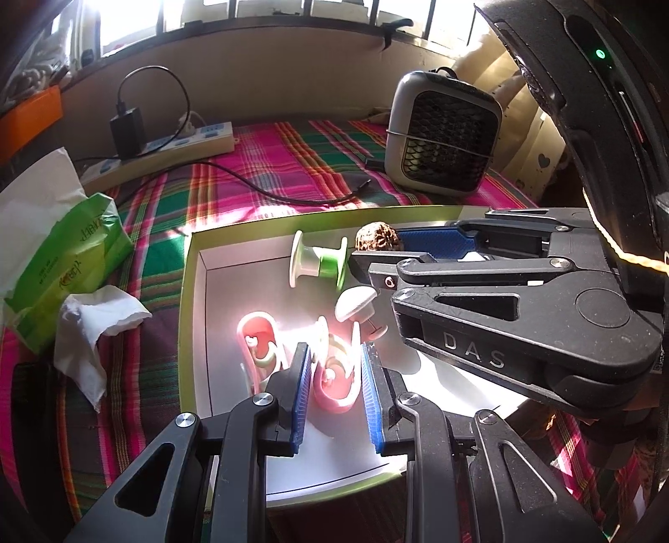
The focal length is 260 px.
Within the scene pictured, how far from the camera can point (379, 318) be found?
0.153 metres

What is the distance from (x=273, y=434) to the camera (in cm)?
6.6

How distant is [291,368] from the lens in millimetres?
97

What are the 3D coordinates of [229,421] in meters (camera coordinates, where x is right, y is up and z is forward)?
(-0.031, -0.041, 0.065)

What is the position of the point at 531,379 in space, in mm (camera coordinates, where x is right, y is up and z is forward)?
(46, -22, 44)

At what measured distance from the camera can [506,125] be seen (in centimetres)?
50.1

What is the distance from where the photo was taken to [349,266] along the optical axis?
0.147 metres

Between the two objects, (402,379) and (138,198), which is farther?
(138,198)

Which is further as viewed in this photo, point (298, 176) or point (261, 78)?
point (261, 78)

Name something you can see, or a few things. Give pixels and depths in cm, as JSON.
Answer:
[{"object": "pink shoe", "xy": [334, 376], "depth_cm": 11.4}]

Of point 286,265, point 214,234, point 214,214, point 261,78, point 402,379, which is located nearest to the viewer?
point 402,379

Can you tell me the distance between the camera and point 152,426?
9.7cm

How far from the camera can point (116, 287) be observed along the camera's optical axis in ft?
0.441

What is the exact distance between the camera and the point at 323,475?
0.315 ft

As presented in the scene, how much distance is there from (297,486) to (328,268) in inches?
4.61

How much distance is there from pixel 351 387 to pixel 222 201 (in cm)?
19.6

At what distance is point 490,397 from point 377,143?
363mm

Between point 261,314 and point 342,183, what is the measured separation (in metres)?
0.180
